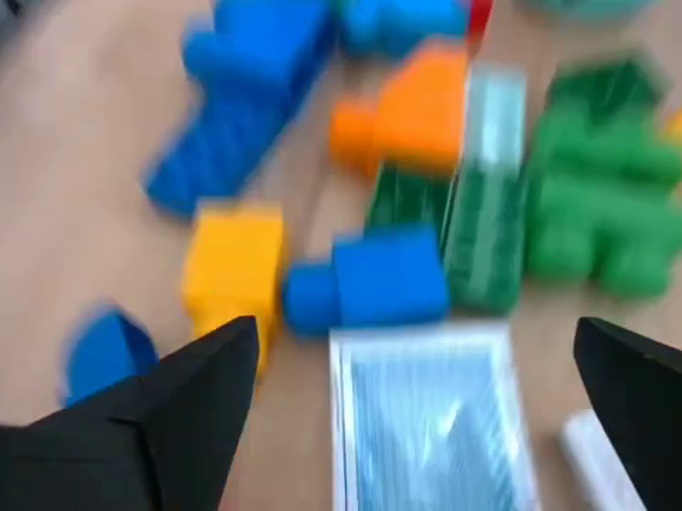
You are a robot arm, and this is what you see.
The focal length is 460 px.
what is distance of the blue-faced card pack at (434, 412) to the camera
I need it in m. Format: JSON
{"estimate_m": 0.156}
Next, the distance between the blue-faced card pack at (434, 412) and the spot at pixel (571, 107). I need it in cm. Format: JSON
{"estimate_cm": 15.9}
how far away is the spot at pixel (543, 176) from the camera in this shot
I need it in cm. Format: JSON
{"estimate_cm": 18.4}
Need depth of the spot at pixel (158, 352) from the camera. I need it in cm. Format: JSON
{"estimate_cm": 18.3}
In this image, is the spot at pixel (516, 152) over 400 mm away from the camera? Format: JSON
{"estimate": false}
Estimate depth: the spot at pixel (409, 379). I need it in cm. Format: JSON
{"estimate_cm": 16.1}
